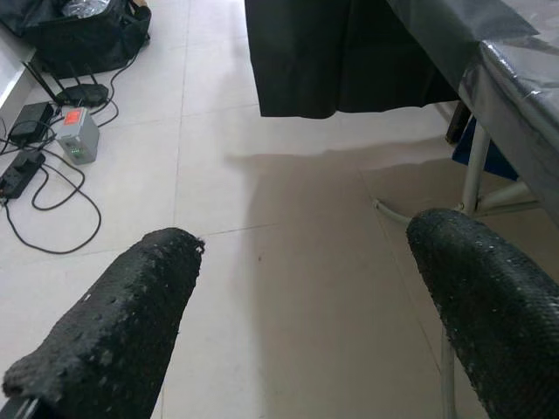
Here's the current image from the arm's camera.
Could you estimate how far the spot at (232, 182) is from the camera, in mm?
1049 mm.

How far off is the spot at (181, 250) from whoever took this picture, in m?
0.089 m.

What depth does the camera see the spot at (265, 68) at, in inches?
32.0 in.

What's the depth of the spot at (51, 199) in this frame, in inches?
43.1 in.

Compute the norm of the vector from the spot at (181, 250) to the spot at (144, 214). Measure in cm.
98.7 cm.

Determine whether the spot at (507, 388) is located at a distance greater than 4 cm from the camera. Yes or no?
Yes.

